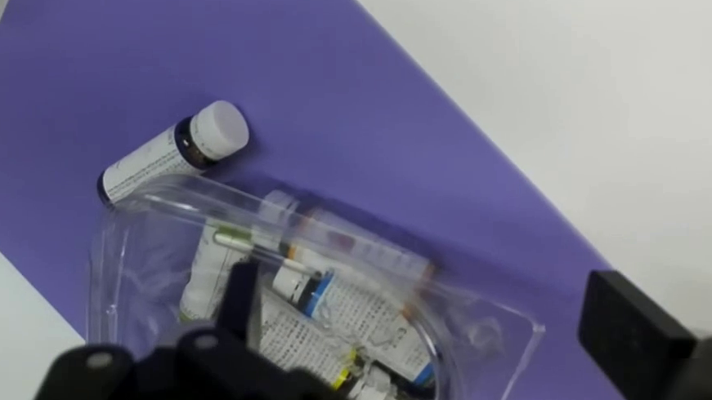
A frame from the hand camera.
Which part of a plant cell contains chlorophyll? Chlorophyll is found in the chloroplasts.
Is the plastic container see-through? Yes, it's clear.
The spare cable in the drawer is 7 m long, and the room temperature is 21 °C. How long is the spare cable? The spare cable is 7 m long.
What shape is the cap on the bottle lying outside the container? The cap is a short cylinder with a round, flat top.
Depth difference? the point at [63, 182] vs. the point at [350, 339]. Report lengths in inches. 2.3
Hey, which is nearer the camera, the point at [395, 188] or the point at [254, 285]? point at [254, 285]
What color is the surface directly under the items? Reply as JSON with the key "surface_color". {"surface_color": "purple"}
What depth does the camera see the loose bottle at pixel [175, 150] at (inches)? 9.7
